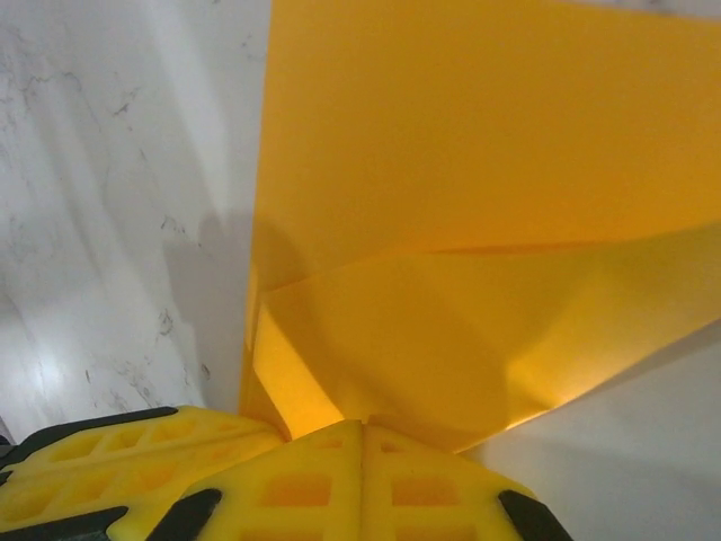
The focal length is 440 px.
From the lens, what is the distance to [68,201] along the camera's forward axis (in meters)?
0.19

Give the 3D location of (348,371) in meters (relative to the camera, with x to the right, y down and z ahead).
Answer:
(-0.002, 0.020, 0.089)

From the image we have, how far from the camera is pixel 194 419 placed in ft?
0.40

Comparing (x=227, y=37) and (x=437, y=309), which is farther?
(x=227, y=37)

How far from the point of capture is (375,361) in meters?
0.08

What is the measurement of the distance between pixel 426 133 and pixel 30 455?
12.2 cm

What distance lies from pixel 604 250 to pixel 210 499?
0.200 ft

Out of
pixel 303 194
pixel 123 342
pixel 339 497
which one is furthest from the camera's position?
pixel 123 342

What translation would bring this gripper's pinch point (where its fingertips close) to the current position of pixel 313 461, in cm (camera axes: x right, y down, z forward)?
(-0.8, -0.5, -2.1)

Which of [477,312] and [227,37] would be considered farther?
[227,37]

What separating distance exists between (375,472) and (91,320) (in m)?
0.19

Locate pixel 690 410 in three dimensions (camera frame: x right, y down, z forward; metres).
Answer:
(0.040, 0.017, 0.054)

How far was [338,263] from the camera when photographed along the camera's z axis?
0.279 feet

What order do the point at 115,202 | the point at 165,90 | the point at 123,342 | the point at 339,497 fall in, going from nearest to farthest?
1. the point at 339,497
2. the point at 165,90
3. the point at 115,202
4. the point at 123,342

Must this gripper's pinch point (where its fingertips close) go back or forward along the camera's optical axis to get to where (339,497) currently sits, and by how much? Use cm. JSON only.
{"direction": "back", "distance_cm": 3.1}

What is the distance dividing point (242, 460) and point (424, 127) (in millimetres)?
84

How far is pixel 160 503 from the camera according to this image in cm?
8.8

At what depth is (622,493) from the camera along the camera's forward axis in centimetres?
6.1

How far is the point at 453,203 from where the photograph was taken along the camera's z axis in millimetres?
66

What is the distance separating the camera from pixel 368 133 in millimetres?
74

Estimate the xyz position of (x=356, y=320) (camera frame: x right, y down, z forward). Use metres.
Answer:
(-0.001, 0.009, 0.084)

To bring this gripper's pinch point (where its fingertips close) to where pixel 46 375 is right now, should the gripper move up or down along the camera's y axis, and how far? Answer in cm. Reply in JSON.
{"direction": "down", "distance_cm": 3.4}

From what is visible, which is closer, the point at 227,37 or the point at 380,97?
the point at 380,97

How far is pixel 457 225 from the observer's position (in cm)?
6.6

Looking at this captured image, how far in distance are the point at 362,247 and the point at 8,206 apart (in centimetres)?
29.3

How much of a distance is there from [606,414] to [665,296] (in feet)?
0.06

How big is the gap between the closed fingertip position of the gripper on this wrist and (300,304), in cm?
3.2
